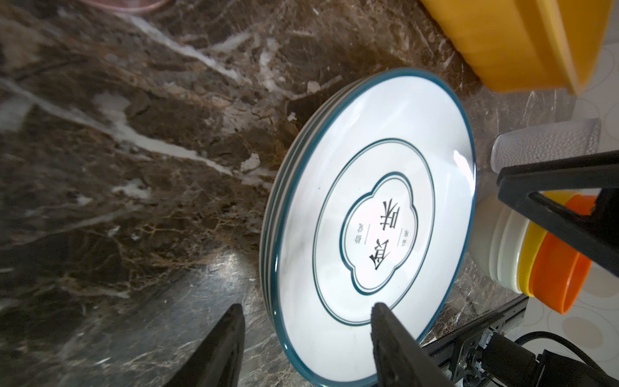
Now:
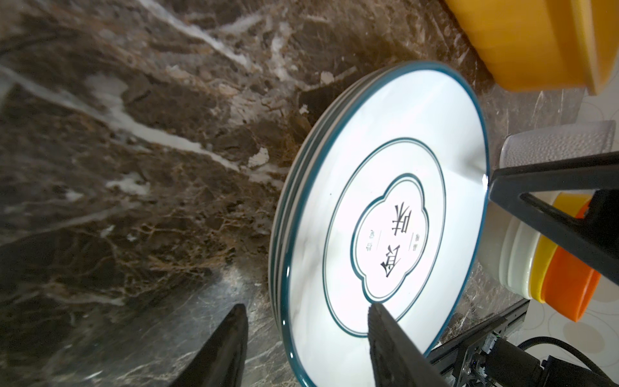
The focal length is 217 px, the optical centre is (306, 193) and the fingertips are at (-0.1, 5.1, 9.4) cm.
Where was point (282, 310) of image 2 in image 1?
[273, 302]
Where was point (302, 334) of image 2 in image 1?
[294, 323]
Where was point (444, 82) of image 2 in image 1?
[425, 86]
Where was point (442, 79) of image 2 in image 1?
[423, 83]
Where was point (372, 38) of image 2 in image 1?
[356, 48]
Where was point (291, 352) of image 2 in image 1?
[286, 343]
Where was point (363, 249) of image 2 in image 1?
[352, 241]
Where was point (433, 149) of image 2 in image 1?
[419, 149]
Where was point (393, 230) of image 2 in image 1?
[381, 225]
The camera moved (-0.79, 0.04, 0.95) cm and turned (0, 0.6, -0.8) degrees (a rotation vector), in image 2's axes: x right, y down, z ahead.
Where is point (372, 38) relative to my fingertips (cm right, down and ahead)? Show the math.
In image 1: (356, 48)
Lens distortion: small
Without the rotation = (356, 48) rotated by (0, -0.6, 0.8) degrees = (356, 49)
Shift in x = 356 − 372 = -16 px
Pixels from centre = 356 − 306 = 50 px
Depth = (focal length × move right − pixels from centre × move ahead) / shift = (217 × (-0.79) − 50 × 0.95) / (-16) = (-171.43 − 47.5) / (-16) = -218.93 / (-16) = 13.7 cm
Right of the camera ≈ 4.1 cm
Down from the camera ≈ -9.2 cm
Offset = (right, down, depth) − fingertips = (4.1, -9.2, 13.7) − (-0.1, 5.1, 9.4) = (4.2, -14.3, 4.3) cm
Would the fingertips close on that exact spot? no
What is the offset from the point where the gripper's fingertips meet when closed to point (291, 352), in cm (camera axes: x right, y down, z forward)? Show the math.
In image 1: (286, 343)
Lens distortion: small
Without the rotation = (286, 343) rotated by (0, -0.6, 0.8) degrees = (282, 343)
Shift in x = 282 − 291 = -9 px, too small to triangulate
Depth ≈ 9.9 cm
Right of the camera ≈ -0.7 cm
Down from the camera ≈ 6.7 cm
Offset = (right, down, depth) − fingertips = (-0.7, 6.7, 9.9) − (-0.1, 5.1, 9.4) = (-0.6, 1.6, 0.5) cm
Would the fingertips close on that exact spot? maybe
